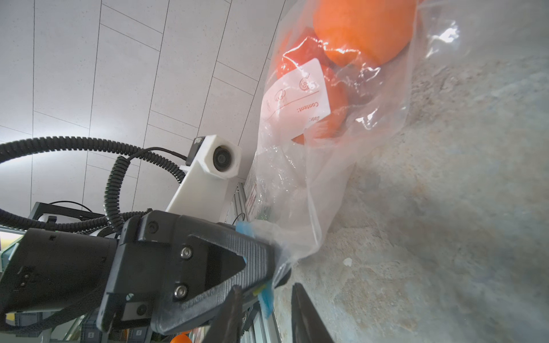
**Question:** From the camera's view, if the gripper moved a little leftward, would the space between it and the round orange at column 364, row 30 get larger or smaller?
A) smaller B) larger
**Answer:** B

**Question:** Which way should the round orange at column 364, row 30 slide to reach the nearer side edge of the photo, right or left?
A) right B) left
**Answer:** A

